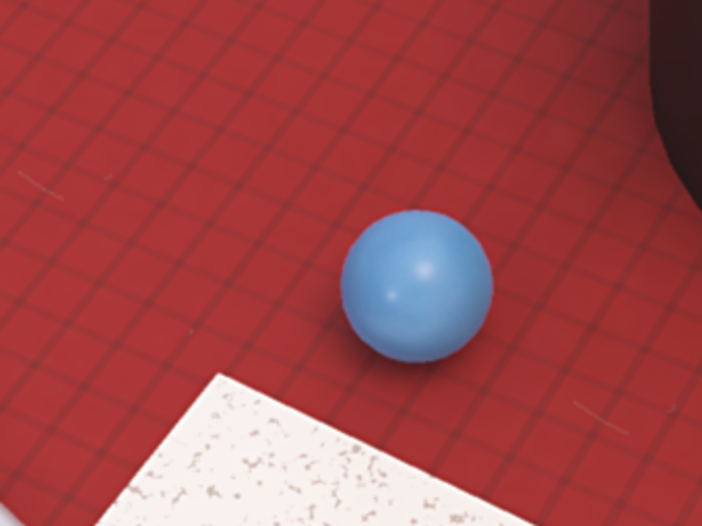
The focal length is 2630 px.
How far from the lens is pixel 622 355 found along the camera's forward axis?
698mm

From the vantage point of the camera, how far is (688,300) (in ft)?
2.325

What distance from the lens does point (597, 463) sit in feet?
2.221

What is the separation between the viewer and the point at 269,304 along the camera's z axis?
71.6cm

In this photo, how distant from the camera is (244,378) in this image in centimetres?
70.0
